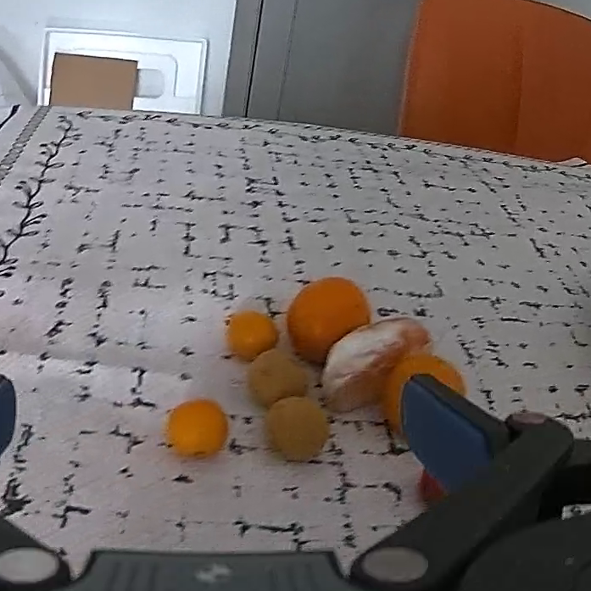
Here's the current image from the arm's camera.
> In standard image coordinates, is the x value of the patterned cloth at x=83, y=256 greater than half the image width?
no
> Taking x to grow rightward, would the offset dx = x_object - x_centre for the small orange at x=197, y=425 be positive or negative?
negative
